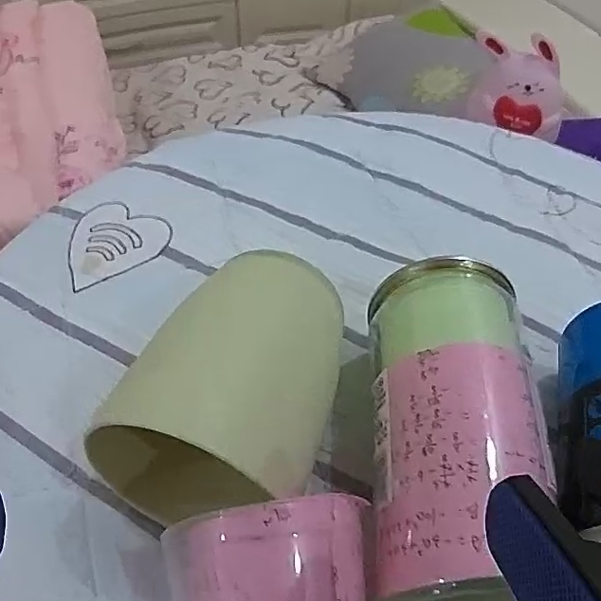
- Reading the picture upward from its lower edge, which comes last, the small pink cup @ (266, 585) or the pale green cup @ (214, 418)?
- the pale green cup
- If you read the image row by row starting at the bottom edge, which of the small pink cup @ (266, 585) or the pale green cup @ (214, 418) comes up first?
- the small pink cup
